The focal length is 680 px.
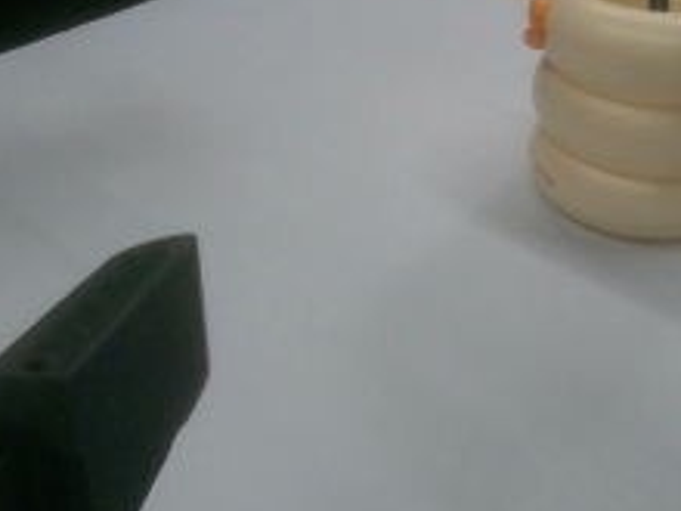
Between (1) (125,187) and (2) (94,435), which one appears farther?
(1) (125,187)

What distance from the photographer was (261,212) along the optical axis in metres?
0.335

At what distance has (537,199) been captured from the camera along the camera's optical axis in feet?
1.029

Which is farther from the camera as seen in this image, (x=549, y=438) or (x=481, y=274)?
(x=481, y=274)

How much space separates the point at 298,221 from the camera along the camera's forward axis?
326mm

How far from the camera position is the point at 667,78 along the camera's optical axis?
22.4 cm

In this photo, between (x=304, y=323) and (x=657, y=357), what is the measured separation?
135 millimetres

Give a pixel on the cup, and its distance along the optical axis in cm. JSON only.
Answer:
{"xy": [670, 88], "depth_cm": 22.6}

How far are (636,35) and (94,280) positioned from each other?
0.682ft

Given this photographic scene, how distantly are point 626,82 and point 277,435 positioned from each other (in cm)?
17.6

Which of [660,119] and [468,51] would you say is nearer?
[660,119]

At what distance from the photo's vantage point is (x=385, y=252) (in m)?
0.301

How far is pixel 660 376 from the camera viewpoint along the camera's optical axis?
231mm

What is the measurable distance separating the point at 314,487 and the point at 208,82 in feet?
1.008

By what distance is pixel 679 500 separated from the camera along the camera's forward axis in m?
0.198

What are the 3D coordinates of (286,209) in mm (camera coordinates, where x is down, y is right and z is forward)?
(-23, -26, 334)

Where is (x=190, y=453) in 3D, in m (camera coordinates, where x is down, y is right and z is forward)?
(0.067, -0.050, 0.236)

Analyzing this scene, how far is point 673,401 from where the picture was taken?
222 millimetres
